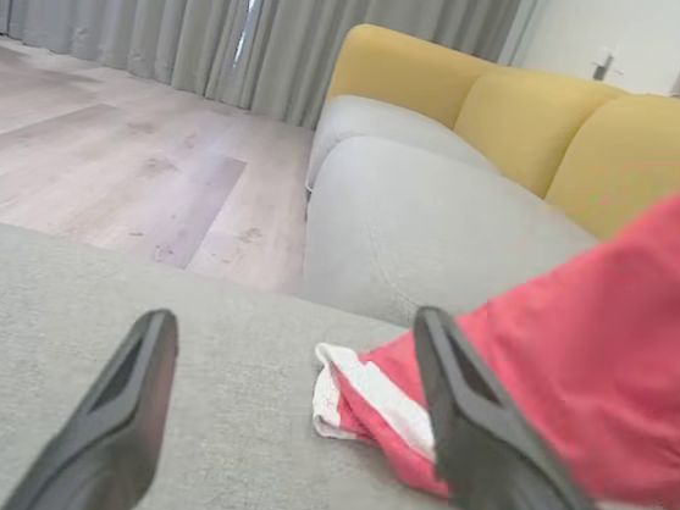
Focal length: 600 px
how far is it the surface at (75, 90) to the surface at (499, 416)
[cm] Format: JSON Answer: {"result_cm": 295.8}
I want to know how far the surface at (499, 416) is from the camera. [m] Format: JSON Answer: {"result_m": 0.082}
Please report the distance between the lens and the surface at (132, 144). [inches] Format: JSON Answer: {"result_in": 83.0}
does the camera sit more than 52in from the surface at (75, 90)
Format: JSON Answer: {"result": true}
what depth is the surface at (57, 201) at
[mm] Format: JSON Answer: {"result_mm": 1433}
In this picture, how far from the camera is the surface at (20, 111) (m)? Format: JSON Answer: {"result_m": 2.065}
